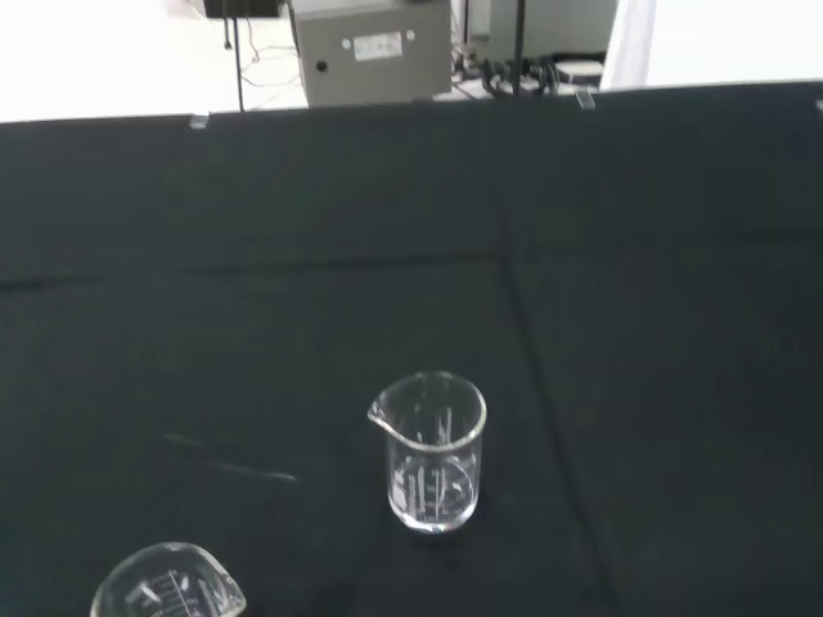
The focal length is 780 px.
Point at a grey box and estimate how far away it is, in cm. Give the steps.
Pixel: (373, 49)
Edge pixels: (300, 53), (450, 53)
Apparent span = 450 - 300 = 150 px
Actual span ≈ 43.8 cm
Depth = focal length * actual span / apparent span = 780 * 43.8 / 150 = 227.8 cm
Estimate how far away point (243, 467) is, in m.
0.593
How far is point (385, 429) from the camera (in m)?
0.506
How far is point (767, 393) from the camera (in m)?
0.641
